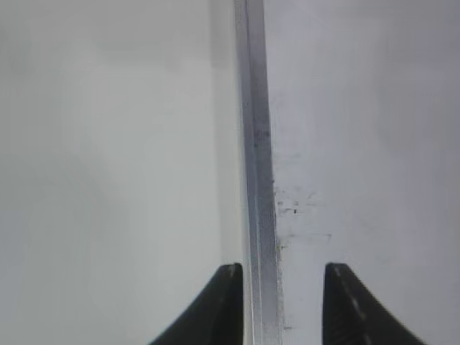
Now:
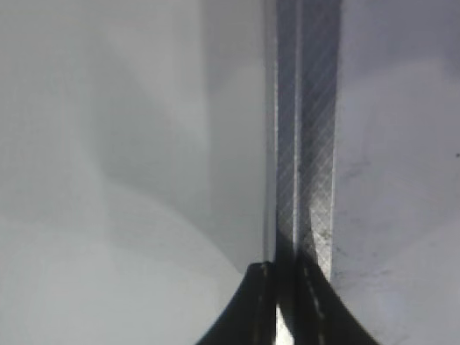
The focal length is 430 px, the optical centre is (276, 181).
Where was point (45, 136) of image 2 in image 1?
[152, 98]
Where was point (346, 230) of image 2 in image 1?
[272, 136]
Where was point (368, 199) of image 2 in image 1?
[280, 122]
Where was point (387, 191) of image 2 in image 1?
[288, 119]
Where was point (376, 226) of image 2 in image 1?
[285, 134]
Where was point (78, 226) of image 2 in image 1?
[161, 135]
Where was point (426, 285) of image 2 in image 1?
[311, 163]
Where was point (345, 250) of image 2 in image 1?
[273, 146]
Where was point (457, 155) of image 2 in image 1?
[315, 105]
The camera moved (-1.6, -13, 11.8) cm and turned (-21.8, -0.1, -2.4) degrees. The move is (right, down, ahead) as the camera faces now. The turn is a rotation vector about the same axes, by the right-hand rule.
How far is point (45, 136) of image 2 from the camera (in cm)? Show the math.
In image 1: (152, 98)
Lens distortion: small
With the camera's turn undone = (152, 98) rotated by (21.8, 0.1, 2.4) degrees = (140, -102)
Parallax in y = -102 - 136 = -238 px
Pixels from centre = -102 - 181 = -283 px
Depth = (focal length * move down - pixels from centre * move ahead) / parallax = (430 * (-13) - (-283) * 11.8) / (-238) = (-5590 - (-3339.4)) / (-238) = -2250.6 / (-238) = 9.5 cm
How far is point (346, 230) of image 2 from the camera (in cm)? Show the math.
In image 1: (272, 136)
Lens distortion: small
With the camera's turn undone = (272, 136) rotated by (21.8, 0.1, 2.4) degrees = (278, -46)
Parallax in y = -46 - 230 = -276 px
Pixels from centre = -46 - 181 = -227 px
Depth = (focal length * move down - pixels from centre * move ahead) / parallax = (430 * (-13) - (-227) * 11.8) / (-276) = (-5590 - (-2678.6)) / (-276) = -2911.4 / (-276) = 10.5 cm
